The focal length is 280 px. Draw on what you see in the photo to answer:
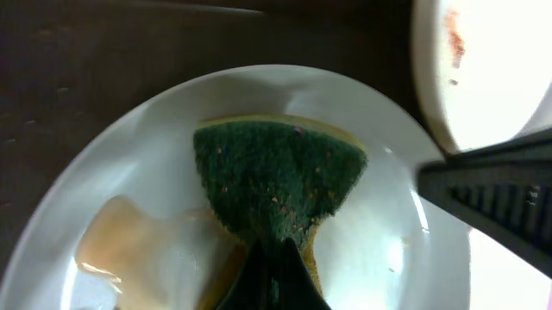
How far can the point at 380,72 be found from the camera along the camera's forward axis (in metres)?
0.164

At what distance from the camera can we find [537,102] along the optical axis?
8.57 inches

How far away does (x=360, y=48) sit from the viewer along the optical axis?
6.19 inches

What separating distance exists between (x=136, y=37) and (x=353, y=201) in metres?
0.123

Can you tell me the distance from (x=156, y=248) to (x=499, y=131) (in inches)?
9.36

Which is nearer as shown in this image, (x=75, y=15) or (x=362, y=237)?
(x=75, y=15)

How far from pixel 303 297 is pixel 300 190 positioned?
44 mm

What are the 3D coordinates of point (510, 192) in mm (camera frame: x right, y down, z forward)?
(104, 16, 123)

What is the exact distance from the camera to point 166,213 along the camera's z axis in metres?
0.111

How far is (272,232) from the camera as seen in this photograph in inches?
3.70

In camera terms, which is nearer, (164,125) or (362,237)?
(164,125)

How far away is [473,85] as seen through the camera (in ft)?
0.615

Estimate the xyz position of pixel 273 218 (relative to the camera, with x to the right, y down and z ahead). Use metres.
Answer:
(-0.001, 0.021, 0.096)

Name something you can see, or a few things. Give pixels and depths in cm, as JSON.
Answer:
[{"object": "green-and-yellow sponge", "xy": [276, 180], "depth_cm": 10.0}]

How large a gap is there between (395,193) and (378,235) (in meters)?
0.024

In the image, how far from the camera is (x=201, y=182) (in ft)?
0.364

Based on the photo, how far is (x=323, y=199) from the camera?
104mm

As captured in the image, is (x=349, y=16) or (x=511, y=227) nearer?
(x=511, y=227)
